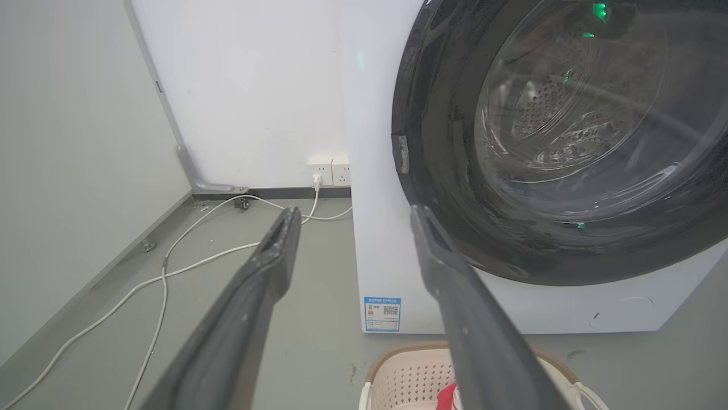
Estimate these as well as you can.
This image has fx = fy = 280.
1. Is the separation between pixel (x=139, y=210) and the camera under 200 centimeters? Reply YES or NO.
YES.
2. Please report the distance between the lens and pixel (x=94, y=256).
About 72.6 centimeters.
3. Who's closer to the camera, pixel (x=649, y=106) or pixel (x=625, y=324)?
Pixel (x=649, y=106).
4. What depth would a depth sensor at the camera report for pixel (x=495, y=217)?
It's roughly 38.4 centimeters from the lens.
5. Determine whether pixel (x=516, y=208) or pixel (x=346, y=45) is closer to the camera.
Looks like pixel (x=346, y=45).
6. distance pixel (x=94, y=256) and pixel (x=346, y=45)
Close to 88.6 centimeters.
